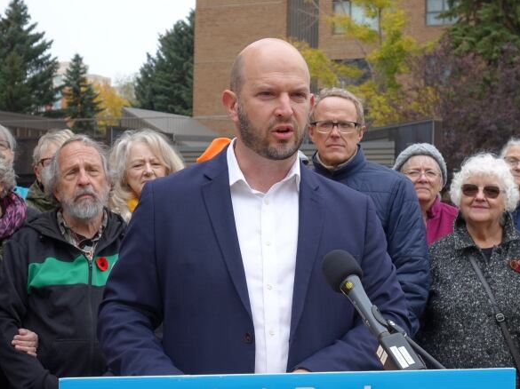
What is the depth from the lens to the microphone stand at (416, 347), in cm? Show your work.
Edges: (387, 321), (441, 369)
Actual size across the view ≈ 21.7 cm
Apparent size = √((441 − 387)² + (369 − 321)²) = 72 px
Focal length ≈ 940 px
Distance = focal length × actual size ÷ apparent size = 940 × 21.7 ÷ 72 = 283.3 cm
